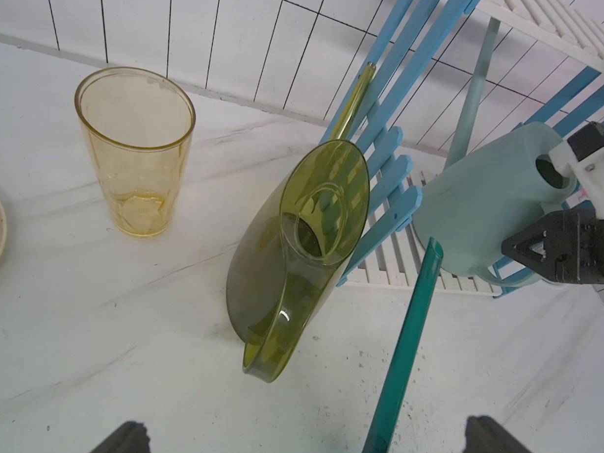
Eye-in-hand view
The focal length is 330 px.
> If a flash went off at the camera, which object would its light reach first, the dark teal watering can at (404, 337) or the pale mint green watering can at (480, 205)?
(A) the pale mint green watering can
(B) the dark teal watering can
B
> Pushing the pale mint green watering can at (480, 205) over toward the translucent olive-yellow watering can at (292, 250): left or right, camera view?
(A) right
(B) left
B
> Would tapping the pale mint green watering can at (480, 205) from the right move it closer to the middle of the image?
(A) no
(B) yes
B
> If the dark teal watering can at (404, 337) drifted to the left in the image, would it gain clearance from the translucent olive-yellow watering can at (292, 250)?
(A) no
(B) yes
A
